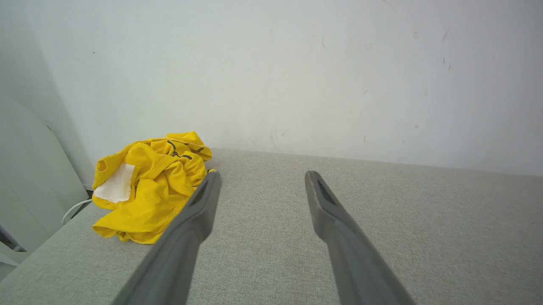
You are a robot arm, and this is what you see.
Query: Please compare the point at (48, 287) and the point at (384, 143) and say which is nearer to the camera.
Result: The point at (48, 287)
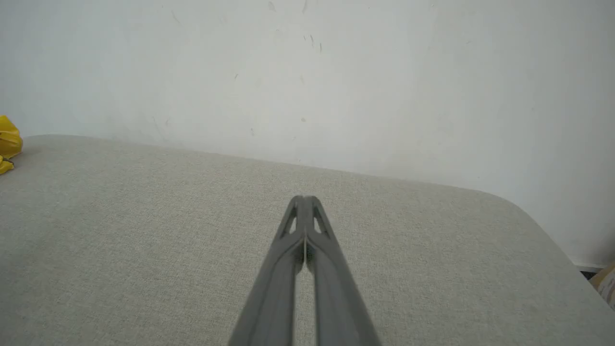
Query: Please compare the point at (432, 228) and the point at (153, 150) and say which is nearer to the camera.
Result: The point at (432, 228)
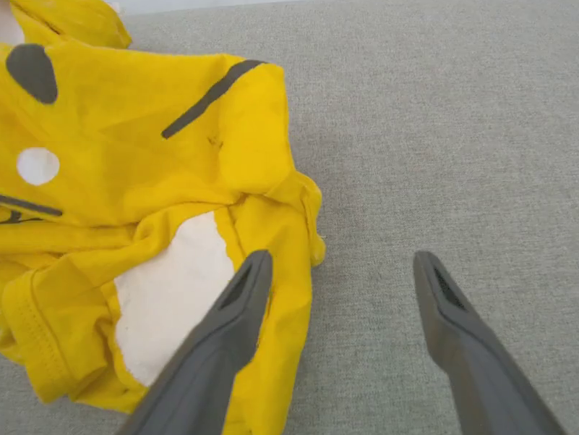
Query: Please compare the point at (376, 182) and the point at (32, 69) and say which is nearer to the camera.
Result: The point at (32, 69)
